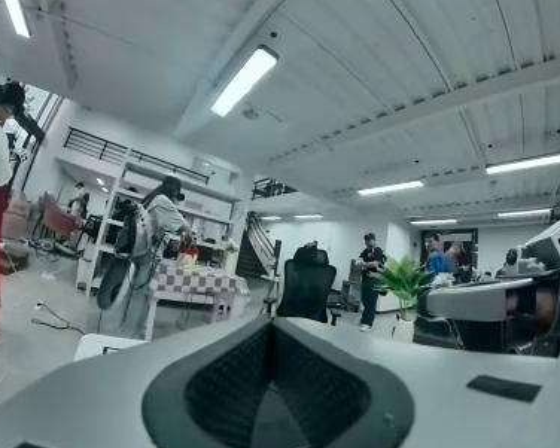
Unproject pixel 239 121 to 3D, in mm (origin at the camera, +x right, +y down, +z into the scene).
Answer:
(-633, -1575, 3194)

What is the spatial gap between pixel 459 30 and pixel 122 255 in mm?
3314

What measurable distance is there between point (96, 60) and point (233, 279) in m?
3.26

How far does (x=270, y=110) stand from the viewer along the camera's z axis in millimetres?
2855

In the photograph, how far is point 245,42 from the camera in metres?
1.76

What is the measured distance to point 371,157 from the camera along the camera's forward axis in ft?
11.74

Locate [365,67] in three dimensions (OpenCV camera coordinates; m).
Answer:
(0.865, -1.538, 1.840)

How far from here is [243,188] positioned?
416.8 centimetres

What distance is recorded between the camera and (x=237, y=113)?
9.875 feet

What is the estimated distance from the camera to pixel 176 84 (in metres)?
2.43

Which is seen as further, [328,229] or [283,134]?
[328,229]

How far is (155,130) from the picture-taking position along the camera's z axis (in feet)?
12.34

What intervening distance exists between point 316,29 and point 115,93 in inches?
122.58

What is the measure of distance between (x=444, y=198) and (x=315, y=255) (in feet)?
13.96

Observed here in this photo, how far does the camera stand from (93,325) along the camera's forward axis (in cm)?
173.9

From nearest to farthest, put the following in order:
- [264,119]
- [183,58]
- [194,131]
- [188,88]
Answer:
[183,58] < [188,88] < [264,119] < [194,131]

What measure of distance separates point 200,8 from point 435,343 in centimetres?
321.9

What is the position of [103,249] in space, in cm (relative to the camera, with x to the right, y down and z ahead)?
(-223.2, 37.0, 243.3)

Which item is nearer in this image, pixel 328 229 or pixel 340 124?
pixel 340 124

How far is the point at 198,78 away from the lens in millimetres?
2305

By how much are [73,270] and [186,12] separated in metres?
3.84

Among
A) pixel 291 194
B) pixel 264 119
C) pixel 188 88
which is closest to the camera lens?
pixel 188 88

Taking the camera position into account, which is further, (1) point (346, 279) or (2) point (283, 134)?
(1) point (346, 279)
